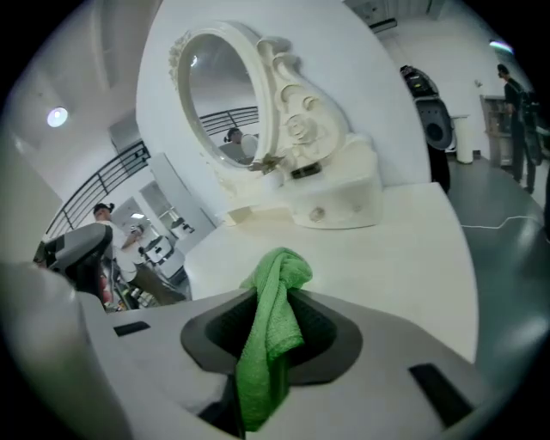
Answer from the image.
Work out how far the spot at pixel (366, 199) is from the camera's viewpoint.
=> Approximately 16 cm.
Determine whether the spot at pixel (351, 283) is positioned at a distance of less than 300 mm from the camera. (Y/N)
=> Y.
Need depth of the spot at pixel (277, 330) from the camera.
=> Approximately 8 cm.
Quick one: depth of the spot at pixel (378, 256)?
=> Approximately 14 cm.
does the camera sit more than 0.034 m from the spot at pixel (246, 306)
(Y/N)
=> Y.
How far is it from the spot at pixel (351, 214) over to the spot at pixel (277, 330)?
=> Approximately 18 cm.
